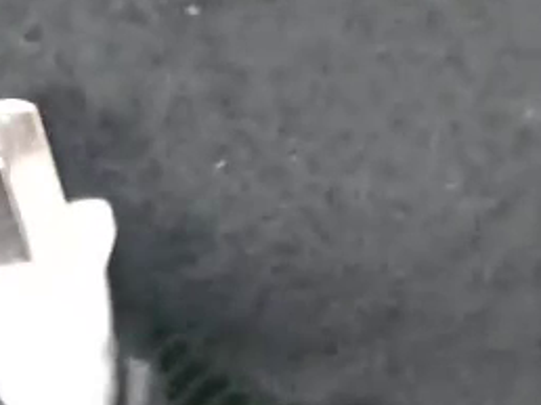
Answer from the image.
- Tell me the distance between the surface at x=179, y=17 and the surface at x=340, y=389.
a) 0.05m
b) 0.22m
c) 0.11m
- a
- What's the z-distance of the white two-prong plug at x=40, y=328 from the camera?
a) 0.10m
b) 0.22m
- a
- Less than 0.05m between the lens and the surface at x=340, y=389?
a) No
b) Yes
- a
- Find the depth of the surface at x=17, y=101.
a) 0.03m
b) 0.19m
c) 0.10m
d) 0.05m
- c
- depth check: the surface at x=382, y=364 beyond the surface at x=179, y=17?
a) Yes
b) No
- a
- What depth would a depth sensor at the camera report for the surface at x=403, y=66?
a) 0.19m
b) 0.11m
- b
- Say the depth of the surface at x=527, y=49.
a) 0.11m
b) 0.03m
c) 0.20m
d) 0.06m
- a
